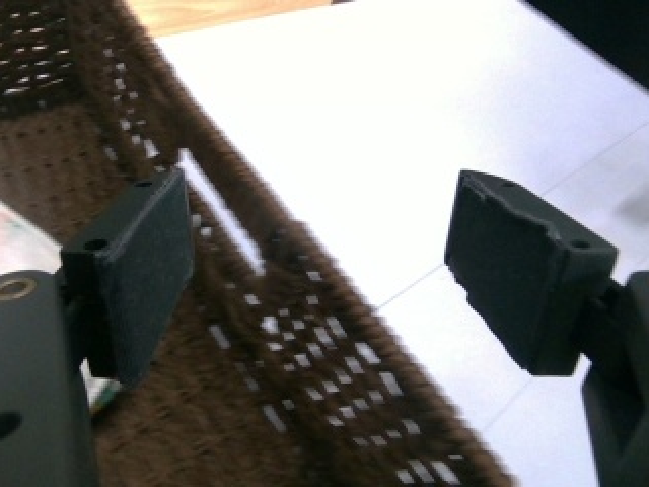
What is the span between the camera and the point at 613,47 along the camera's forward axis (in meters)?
0.832

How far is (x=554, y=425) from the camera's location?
28.1 centimetres

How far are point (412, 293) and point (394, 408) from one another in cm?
16.0

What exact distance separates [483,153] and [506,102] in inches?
3.96

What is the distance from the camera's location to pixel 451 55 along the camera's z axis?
1.639 ft

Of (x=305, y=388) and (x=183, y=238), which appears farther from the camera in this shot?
(x=305, y=388)

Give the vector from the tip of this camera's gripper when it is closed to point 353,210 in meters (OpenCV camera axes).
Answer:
(0.025, -0.020, 0.222)

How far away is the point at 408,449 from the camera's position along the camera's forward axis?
0.500ft

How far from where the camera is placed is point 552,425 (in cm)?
28.1

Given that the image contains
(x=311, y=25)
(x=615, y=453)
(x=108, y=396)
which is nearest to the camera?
(x=615, y=453)

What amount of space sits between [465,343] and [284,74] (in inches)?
10.77

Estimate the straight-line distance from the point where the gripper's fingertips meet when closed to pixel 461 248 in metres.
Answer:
0.038

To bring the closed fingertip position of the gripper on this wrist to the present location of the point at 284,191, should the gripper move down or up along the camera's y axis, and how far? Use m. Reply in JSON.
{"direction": "up", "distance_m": 0.033}

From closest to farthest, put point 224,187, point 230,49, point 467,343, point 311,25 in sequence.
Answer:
1. point 224,187
2. point 467,343
3. point 230,49
4. point 311,25

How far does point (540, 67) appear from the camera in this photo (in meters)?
0.541

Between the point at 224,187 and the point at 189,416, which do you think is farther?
the point at 189,416

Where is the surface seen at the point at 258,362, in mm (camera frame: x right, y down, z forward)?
(-34, 61, 224)

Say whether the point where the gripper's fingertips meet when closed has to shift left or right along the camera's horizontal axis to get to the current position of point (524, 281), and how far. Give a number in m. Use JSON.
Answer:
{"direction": "right", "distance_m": 0.043}

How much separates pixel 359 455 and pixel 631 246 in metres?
0.346

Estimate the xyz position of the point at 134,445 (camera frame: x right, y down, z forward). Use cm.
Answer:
(-8.9, 9.5, 19.9)

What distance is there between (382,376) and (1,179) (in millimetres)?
254

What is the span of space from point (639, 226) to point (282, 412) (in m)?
0.379

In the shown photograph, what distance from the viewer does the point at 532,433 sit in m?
0.274

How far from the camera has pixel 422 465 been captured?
149mm

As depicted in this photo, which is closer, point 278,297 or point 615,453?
point 615,453

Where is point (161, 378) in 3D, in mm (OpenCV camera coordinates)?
(-84, 69, 219)

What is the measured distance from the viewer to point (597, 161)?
46.2cm
